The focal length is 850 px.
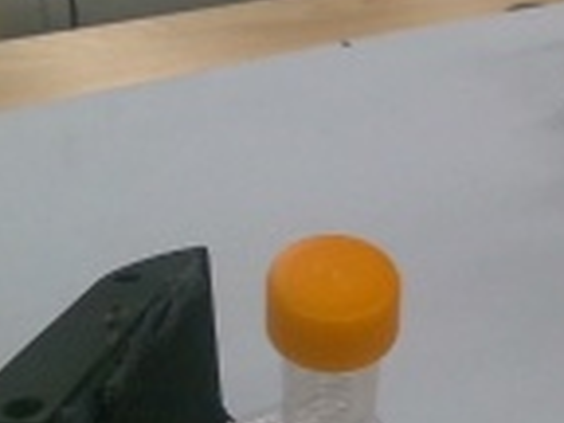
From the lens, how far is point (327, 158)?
367 mm

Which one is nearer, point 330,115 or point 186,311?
point 186,311

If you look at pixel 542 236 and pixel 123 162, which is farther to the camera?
pixel 123 162

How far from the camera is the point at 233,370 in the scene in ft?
0.902

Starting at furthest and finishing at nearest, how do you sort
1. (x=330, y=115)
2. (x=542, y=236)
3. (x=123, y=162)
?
(x=330, y=115), (x=123, y=162), (x=542, y=236)

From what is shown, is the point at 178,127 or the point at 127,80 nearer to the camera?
the point at 178,127

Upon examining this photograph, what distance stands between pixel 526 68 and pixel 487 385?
216 millimetres

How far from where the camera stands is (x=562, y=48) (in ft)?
1.462

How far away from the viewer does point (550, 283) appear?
0.302m

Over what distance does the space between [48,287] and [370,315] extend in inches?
7.97

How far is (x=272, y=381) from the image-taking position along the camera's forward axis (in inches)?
10.62

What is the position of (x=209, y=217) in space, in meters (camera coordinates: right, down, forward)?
(-0.026, 0.003, 0.337)

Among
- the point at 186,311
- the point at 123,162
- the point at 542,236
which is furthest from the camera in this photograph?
the point at 123,162

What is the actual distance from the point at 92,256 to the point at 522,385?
15.9 cm

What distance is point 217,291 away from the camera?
11.96 inches

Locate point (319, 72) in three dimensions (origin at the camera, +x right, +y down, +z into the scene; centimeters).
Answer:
(2.0, -6.7, 42.4)

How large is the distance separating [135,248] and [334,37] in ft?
0.735

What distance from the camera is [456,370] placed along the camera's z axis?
27.2 centimetres

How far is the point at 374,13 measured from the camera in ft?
1.714

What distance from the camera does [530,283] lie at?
0.303 metres

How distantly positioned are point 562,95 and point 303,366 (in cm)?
31.8

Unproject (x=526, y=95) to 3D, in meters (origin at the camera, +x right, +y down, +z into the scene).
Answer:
(0.120, -0.057, 0.407)
